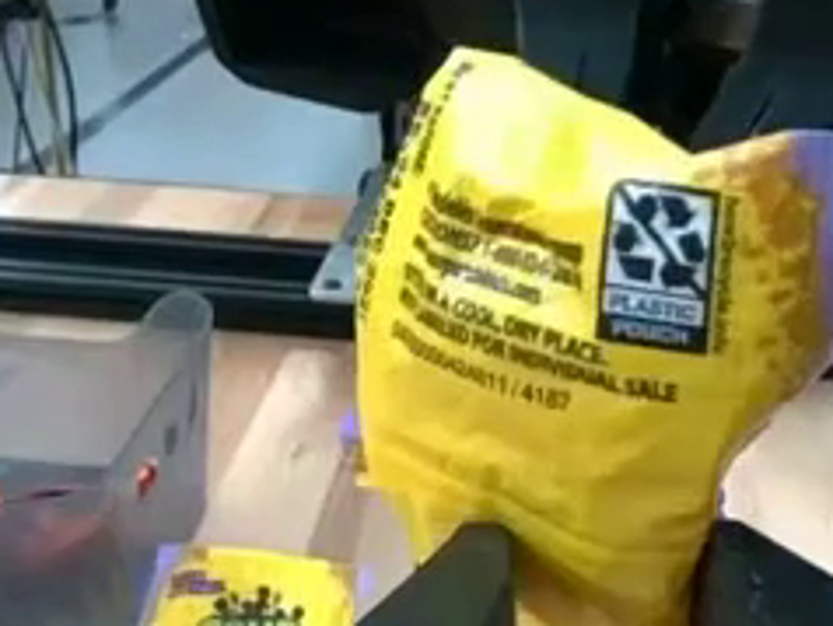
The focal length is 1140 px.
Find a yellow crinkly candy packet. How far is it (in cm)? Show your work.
Position in the image: (621, 285)
Endpoints: (372, 220), (771, 409)
Apparent size = √((771 - 372)² + (409 - 220)²) = 441 px
Real size ≈ 4.0 cm
Depth = focal length × real size / apparent size = 1140 × 4.0 / 441 = 10.3 cm
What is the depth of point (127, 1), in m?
4.263
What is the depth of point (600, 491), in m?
0.099
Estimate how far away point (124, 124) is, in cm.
332.0
